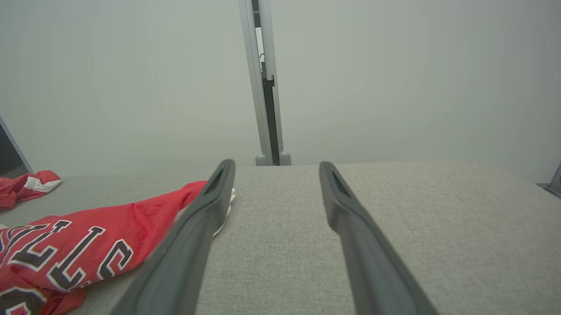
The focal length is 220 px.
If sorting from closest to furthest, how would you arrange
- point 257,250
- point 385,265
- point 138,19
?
point 385,265 → point 257,250 → point 138,19

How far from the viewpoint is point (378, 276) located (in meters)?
0.061

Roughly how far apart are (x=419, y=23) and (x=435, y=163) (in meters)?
0.432

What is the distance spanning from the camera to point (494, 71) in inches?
22.76

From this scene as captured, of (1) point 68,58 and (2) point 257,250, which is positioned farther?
(1) point 68,58

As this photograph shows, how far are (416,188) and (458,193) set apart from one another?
5.3 centimetres

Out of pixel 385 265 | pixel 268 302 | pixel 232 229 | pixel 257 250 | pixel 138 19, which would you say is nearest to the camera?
pixel 385 265

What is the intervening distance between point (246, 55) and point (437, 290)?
67.3cm

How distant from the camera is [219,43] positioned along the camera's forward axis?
2.004 feet

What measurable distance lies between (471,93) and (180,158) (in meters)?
0.961

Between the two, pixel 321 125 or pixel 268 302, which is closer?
pixel 268 302

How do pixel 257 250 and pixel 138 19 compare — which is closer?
pixel 257 250

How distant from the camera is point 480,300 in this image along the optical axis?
16.6cm

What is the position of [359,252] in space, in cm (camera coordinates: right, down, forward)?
(2.5, 2.5, 6.9)

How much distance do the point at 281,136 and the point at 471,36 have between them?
595mm

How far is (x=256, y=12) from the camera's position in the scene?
582 mm

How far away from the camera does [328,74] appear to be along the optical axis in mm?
630

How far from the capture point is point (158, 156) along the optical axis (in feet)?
2.566

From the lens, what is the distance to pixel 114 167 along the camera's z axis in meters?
0.814

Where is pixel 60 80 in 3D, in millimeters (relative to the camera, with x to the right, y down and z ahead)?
(-738, -314, 678)

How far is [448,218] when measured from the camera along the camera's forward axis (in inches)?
9.85

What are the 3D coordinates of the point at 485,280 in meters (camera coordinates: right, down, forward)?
(0.180, 0.094, 0.179)

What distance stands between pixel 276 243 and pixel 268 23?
1.988ft
